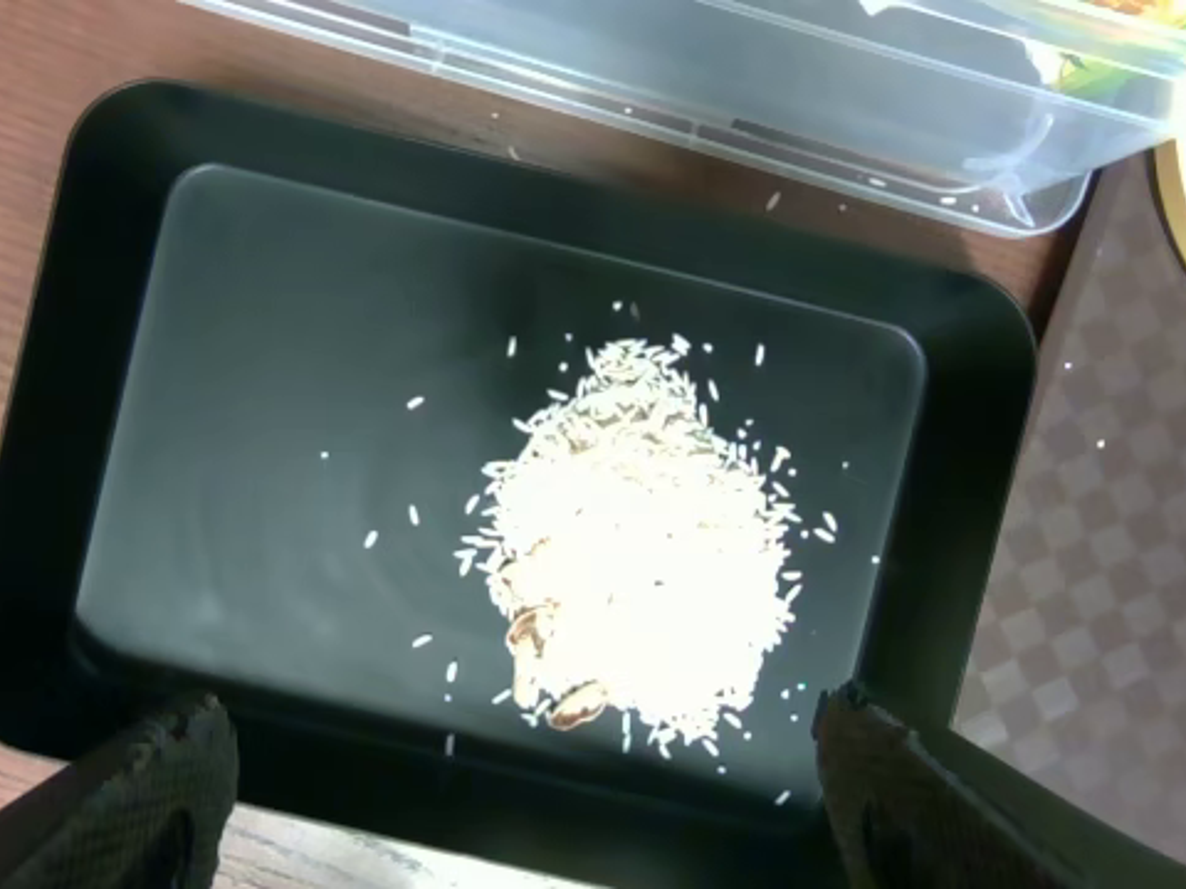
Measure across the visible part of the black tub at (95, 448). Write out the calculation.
Real size ~ 27.4 cm
Edge pixels: (10, 396), (975, 621)
Size in the image = sqrt((975 - 10)**2 + (621 - 396)**2) = 991 px
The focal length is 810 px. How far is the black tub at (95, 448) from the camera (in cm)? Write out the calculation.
Distance from the camera = focal length * real size / size in the image = 810 * 27.4 / 991 = 22.4 cm
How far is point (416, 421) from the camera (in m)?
0.253
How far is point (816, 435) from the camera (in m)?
0.254
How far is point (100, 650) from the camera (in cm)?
25.4
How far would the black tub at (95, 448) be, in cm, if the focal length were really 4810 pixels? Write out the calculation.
Distance from the camera = focal length * real size / size in the image = 4810 * 27.4 / 991 = 133.0 cm
